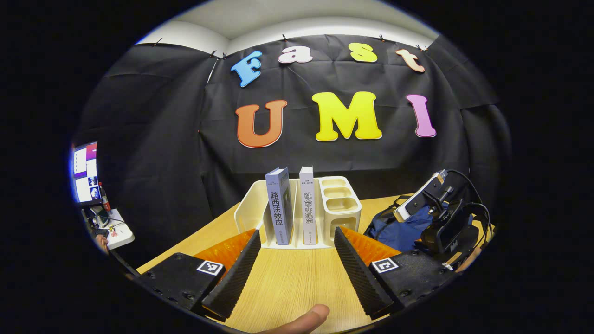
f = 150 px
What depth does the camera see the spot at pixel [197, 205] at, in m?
0.725 m or so.

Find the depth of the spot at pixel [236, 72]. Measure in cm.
The camera is 74.8 cm from the spot at pixel [236, 72].

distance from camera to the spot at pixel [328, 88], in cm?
It's about 66.7 cm away.

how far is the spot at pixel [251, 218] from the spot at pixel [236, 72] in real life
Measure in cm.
I get 102.8 cm.

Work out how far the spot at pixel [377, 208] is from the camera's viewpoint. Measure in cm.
Estimated at 55.7 cm.

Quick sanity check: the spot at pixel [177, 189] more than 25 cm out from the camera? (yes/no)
Yes.

